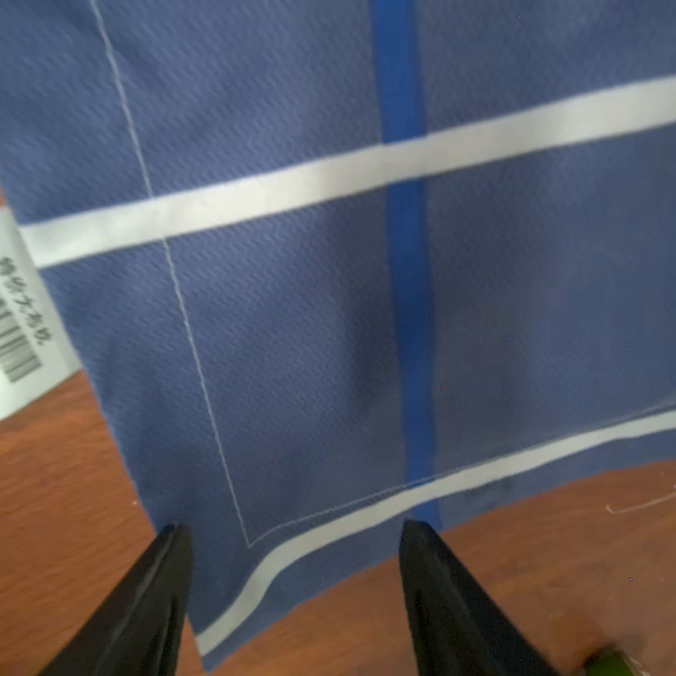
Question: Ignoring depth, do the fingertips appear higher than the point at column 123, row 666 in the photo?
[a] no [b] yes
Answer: [b] yes

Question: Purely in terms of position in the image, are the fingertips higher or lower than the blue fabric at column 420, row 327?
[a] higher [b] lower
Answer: [b] lower

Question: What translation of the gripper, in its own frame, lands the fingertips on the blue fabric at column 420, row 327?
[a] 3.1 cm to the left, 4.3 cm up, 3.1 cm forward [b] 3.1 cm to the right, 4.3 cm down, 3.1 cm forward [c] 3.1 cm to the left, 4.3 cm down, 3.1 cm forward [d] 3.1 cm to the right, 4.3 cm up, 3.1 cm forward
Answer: [d] 3.1 cm to the right, 4.3 cm up, 3.1 cm forward

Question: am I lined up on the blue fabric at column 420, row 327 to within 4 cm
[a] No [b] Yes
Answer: [a] No

